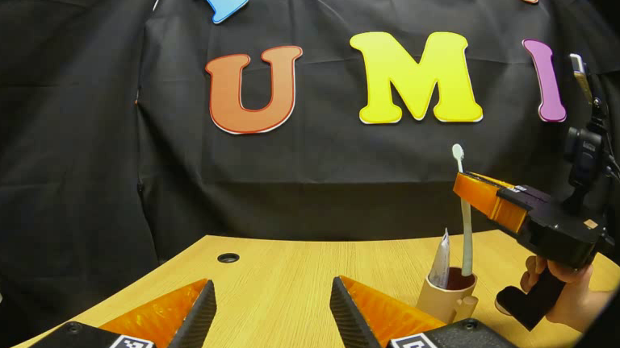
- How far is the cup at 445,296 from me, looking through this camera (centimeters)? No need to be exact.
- It's about 27 cm away.
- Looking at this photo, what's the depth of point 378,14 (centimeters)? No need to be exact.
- Looks like 66 cm.
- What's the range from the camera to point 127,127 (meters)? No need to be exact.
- Roughly 0.67 m from the viewpoint.
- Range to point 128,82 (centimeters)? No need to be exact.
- Approximately 66 cm.
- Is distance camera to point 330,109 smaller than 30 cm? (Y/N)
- N
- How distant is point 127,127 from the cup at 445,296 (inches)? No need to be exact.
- Somewhere around 37 in.
